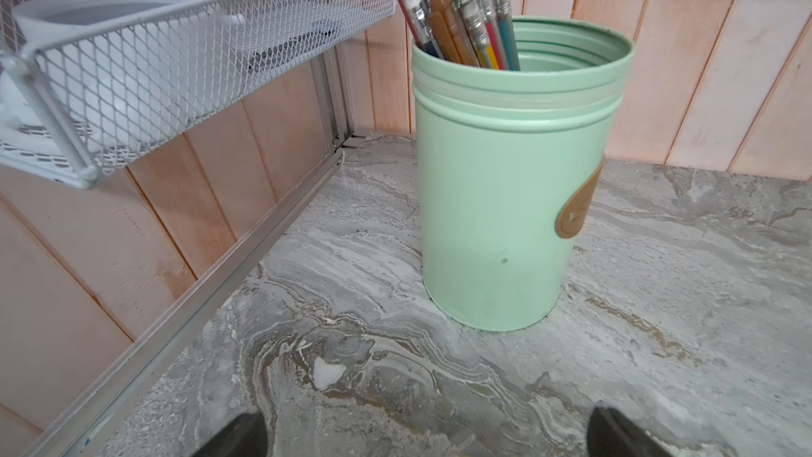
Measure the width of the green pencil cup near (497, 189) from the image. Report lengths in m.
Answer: Roughly 0.10 m.
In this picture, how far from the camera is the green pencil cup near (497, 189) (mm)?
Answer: Maybe 166 mm.
